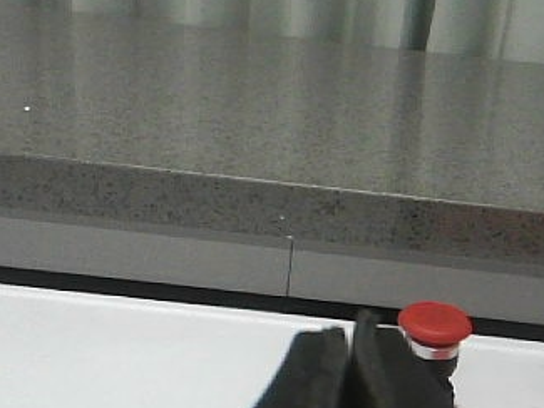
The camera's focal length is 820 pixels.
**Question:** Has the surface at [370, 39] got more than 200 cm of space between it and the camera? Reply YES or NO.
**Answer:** NO.

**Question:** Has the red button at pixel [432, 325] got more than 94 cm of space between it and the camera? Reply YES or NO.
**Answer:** NO.

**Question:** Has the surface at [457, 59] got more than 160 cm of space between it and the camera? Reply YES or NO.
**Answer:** NO.

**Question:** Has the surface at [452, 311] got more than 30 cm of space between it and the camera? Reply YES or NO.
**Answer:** YES.

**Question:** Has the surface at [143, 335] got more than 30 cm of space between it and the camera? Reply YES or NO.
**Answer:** YES.

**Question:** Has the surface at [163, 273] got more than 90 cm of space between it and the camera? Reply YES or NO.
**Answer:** NO.

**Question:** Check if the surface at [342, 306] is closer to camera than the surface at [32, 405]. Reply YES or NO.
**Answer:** NO.

